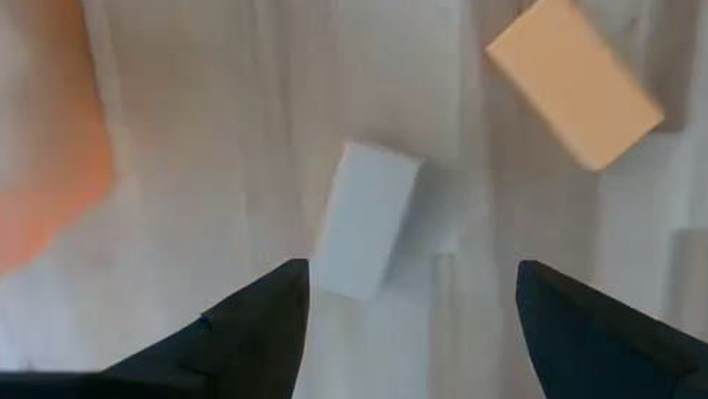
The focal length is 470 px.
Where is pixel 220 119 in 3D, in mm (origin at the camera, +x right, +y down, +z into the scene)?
(-53, -32, 189)

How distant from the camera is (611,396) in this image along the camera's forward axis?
2.73 inches

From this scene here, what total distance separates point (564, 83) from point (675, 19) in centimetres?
4.9

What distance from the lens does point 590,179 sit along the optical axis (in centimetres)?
18.0

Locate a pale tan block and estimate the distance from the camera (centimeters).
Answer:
(577,80), 15.8 centimeters

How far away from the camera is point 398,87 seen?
17.8 cm

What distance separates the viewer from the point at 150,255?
208 millimetres

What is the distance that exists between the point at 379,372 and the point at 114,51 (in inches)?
6.85

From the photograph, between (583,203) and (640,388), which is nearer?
(640,388)

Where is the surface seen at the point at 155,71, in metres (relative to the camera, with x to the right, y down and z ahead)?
(-0.077, -0.050, 0.187)

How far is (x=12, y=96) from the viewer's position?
146 mm

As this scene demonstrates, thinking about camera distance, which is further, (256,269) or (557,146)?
(256,269)

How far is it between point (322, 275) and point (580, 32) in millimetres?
135

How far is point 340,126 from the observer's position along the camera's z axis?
0.606 feet

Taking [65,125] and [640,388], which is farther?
[65,125]

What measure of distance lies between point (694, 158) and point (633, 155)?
0.077 feet

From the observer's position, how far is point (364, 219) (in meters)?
0.192

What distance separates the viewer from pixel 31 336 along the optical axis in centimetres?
22.6
